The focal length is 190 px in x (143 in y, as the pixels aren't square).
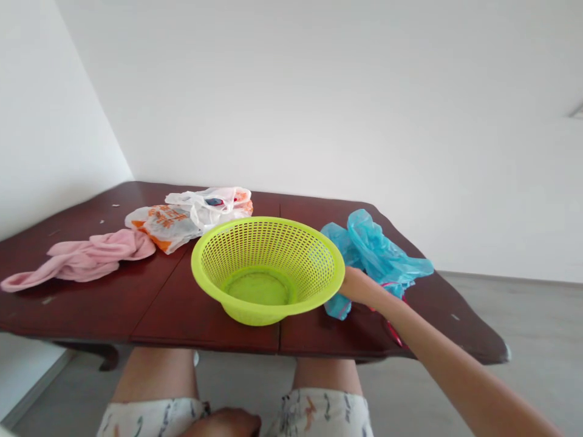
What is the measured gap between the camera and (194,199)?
0.550m

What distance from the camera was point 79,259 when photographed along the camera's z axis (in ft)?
1.254

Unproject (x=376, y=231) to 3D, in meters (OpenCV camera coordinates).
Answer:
(0.303, 0.061, 0.721)

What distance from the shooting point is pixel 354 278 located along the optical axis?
446mm

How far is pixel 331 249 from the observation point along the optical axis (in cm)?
37.8

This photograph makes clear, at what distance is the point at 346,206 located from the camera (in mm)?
1123

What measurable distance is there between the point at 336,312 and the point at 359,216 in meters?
0.422

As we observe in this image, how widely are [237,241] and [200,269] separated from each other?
0.155 m

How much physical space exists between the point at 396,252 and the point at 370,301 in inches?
12.01

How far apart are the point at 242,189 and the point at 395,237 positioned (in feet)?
2.134

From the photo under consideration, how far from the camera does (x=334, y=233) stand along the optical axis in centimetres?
71.7

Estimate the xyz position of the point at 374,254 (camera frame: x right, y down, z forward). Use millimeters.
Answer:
(254, 148, 621)

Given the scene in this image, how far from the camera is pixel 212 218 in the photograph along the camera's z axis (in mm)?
556

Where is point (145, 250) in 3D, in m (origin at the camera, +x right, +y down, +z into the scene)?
(-0.412, 0.121, 0.491)

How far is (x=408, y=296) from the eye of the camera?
573mm

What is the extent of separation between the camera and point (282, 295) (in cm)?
48.4

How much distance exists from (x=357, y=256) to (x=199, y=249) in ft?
1.704
